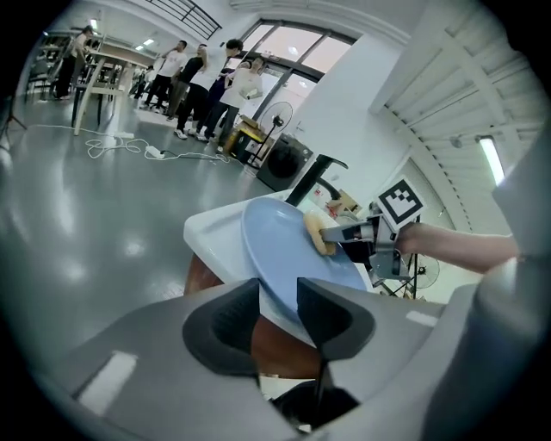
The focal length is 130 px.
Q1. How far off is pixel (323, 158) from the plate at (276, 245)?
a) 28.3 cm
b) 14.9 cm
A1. a)

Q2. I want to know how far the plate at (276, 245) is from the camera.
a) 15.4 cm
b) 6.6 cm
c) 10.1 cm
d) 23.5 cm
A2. a)

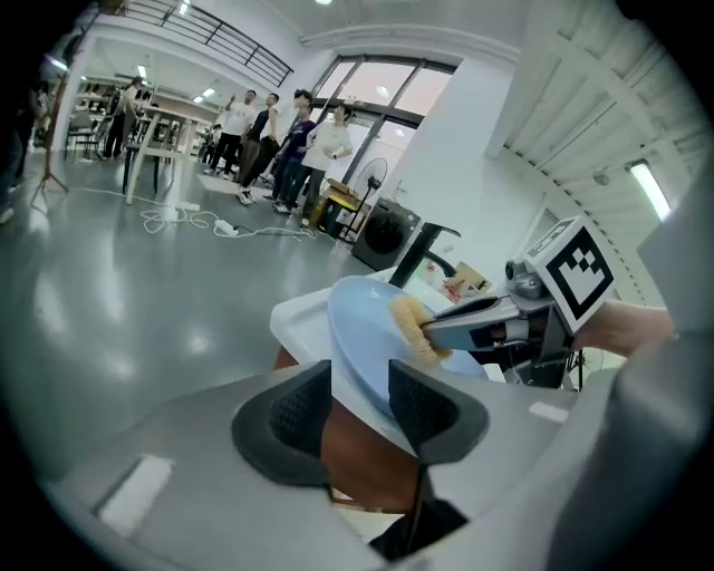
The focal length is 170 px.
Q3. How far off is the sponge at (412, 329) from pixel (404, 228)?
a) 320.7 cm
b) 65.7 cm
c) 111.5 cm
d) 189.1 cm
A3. d)

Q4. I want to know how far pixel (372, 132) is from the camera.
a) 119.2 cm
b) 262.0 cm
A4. b)

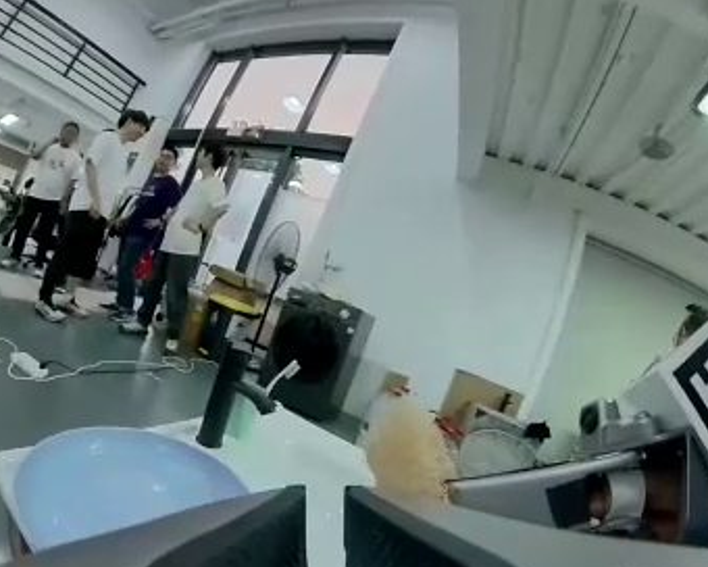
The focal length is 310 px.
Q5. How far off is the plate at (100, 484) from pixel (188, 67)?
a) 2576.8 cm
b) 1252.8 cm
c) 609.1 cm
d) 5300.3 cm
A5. c)

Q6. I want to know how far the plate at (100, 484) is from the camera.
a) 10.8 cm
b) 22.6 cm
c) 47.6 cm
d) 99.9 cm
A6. b)

